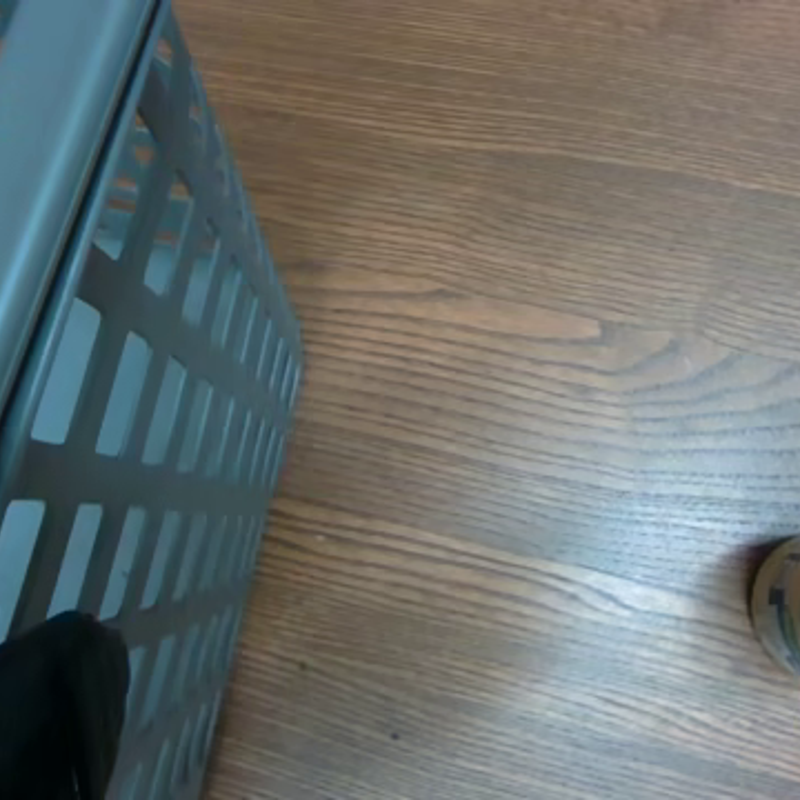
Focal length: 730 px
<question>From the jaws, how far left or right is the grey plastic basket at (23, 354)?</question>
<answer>Left: 5.4 cm</answer>
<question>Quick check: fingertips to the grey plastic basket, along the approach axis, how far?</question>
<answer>1.3 cm</answer>
